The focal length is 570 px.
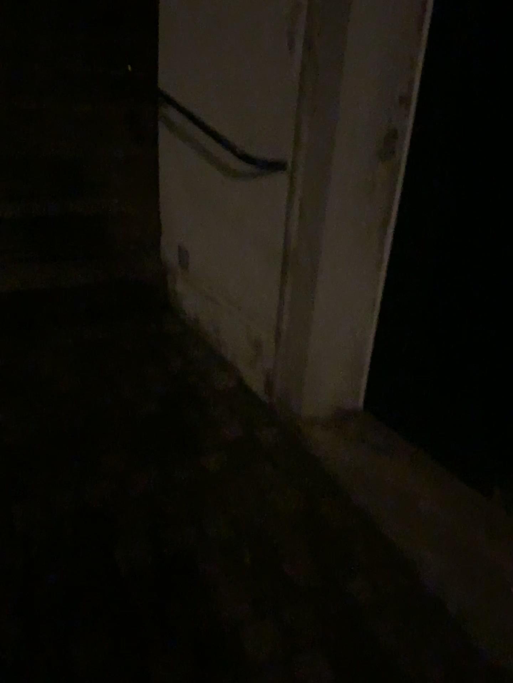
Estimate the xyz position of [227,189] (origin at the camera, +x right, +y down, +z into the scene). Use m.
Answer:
(-0.09, -0.48, 1.90)

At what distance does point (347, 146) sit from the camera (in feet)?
4.57

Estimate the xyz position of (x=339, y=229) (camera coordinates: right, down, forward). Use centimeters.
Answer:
(22, -27, 148)

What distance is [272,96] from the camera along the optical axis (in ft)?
5.23

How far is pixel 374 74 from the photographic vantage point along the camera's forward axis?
4.41 feet

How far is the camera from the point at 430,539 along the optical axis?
1361 millimetres

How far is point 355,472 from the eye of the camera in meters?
1.58

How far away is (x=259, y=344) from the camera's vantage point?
187 cm

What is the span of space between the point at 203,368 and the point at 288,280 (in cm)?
58

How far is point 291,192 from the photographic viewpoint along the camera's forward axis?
1577 millimetres

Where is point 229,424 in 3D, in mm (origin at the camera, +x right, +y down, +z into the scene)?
(-82, 290, 1840)

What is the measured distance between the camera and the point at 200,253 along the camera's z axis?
2137 mm

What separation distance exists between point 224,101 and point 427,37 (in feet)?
2.25

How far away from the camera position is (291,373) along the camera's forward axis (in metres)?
1.72
